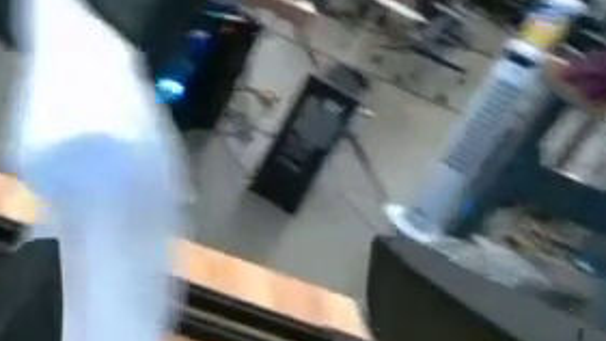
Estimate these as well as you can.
### Out of pixel <199, 234> and pixel <512, 78>, which one is the farther away?
pixel <512, 78>

### How far away from the viewer does pixel <197, 203> sit?
about 2.44 metres

### Is pixel <257, 91> more in the foreground than pixel <331, 270>?
no

### distance from camera to pixel <300, 253>?
about 2.51 metres

### What's the z-distance of pixel <430, 221> from the camera?
about 3.11 metres

